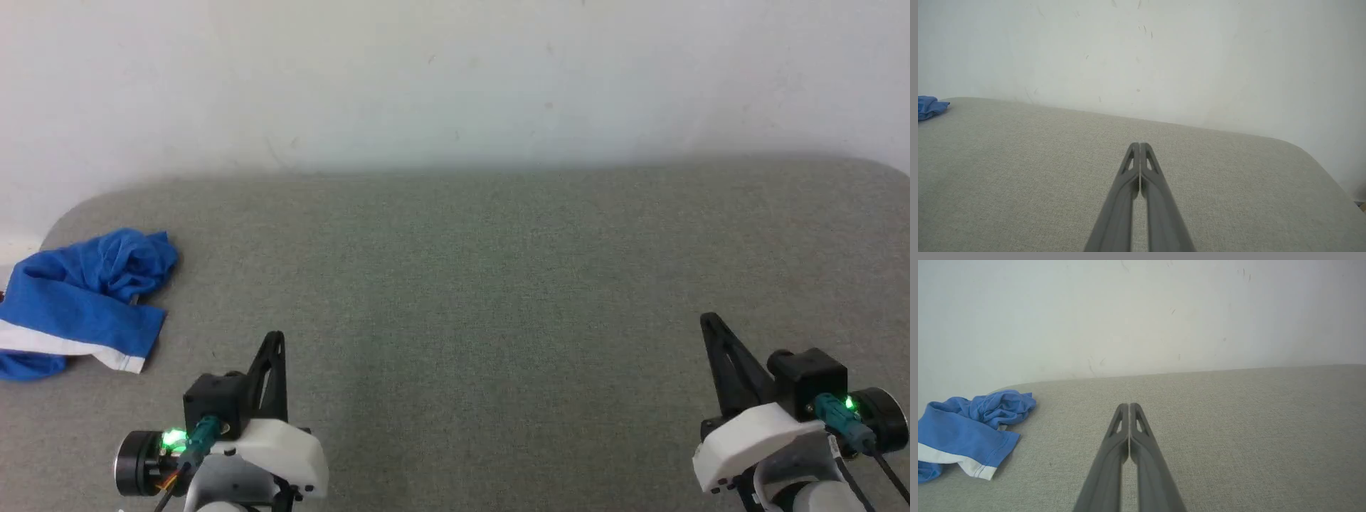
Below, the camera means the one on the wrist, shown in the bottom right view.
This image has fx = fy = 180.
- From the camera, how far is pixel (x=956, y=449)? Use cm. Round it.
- 23 centimetres
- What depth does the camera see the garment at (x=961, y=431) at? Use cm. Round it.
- 25 centimetres
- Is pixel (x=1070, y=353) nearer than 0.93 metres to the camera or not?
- yes
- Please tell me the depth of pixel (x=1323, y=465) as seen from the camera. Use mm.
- 222 millimetres
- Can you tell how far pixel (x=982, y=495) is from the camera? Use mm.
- 209 millimetres
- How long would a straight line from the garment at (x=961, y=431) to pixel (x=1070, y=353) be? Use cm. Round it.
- 33 centimetres
